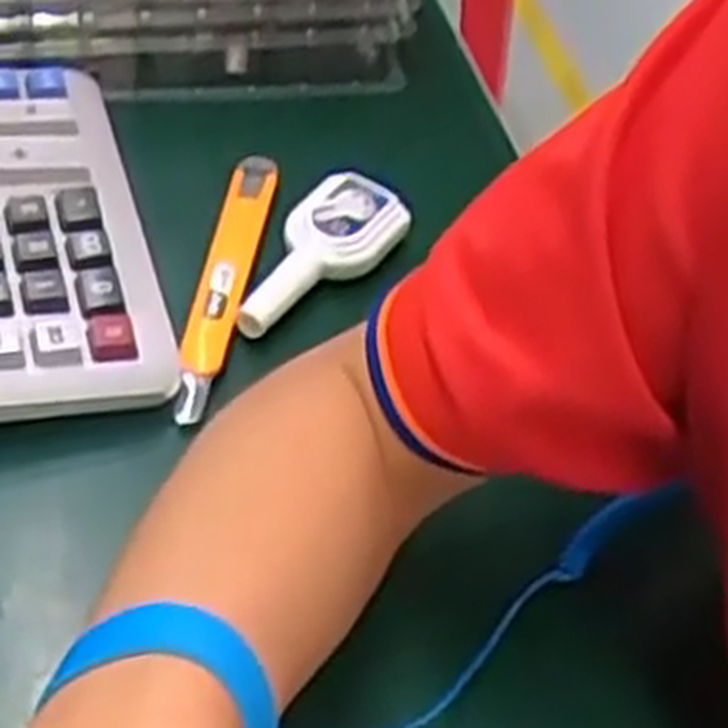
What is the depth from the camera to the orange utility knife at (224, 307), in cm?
53.5
